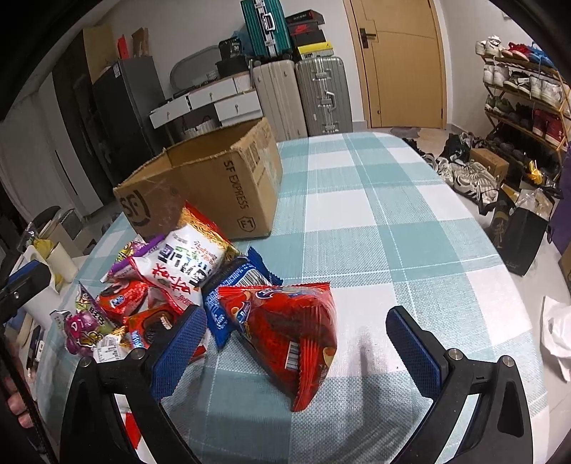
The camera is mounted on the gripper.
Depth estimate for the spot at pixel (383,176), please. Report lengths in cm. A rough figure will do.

29

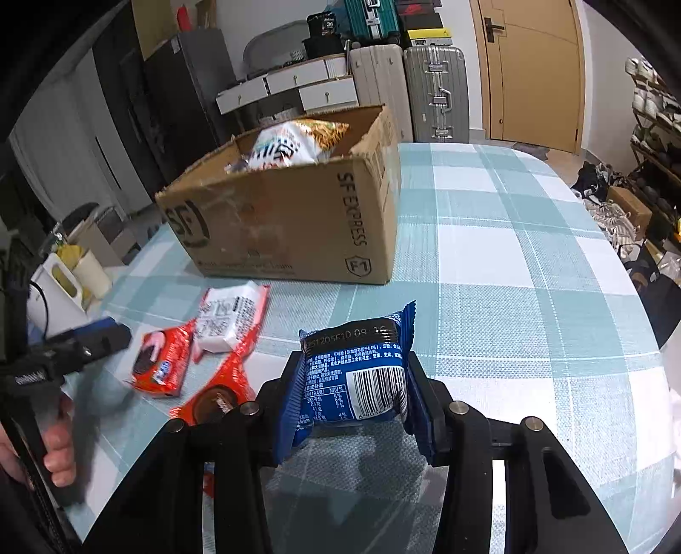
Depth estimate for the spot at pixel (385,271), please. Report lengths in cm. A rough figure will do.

19

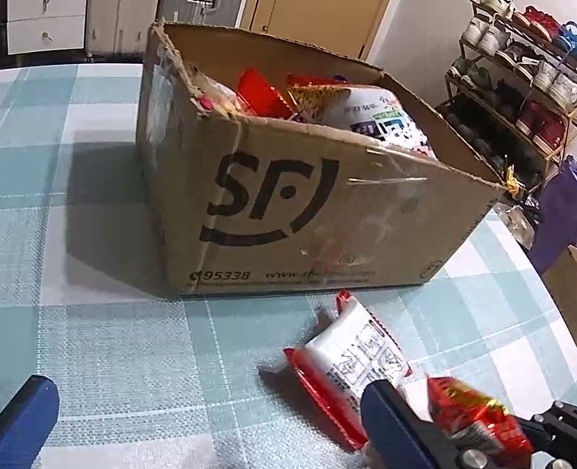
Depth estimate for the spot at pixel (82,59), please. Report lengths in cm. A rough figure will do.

133

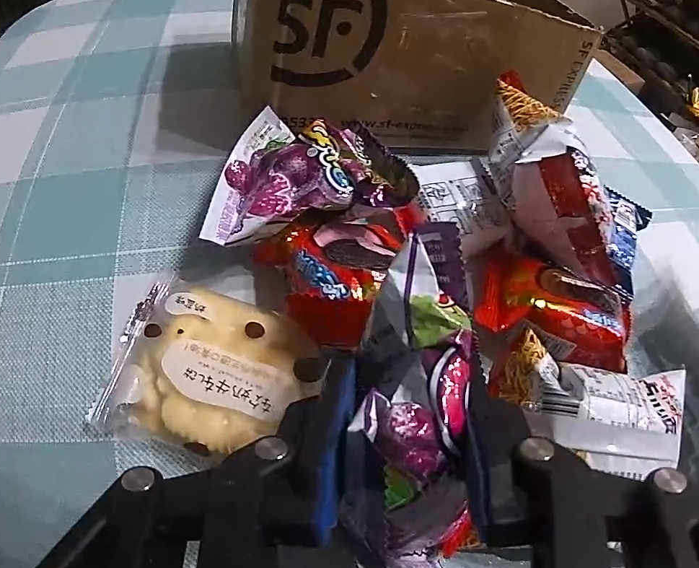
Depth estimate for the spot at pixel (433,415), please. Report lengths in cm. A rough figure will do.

9

